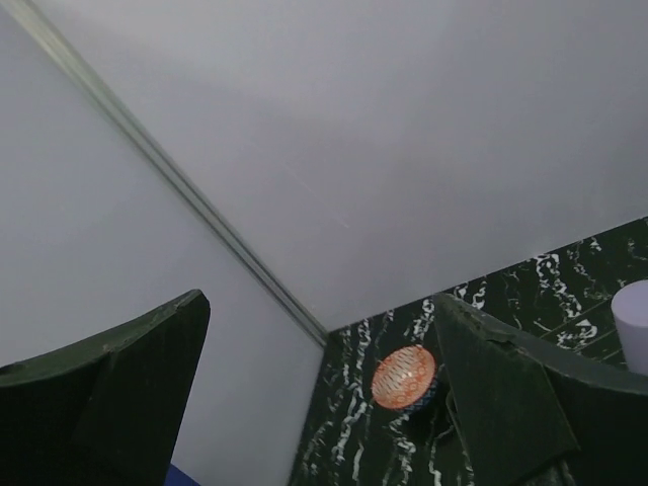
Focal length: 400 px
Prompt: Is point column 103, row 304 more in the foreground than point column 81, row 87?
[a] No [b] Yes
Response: [b]

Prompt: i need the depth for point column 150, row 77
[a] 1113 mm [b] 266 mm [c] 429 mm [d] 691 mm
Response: [d]

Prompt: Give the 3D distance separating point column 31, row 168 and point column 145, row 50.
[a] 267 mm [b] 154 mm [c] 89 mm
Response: [a]

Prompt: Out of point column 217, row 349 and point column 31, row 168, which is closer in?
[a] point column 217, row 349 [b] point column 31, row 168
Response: [b]

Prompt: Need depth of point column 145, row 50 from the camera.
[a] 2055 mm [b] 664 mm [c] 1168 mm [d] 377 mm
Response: [b]

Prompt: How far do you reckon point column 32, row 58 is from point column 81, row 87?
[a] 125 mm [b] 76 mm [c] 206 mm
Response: [b]

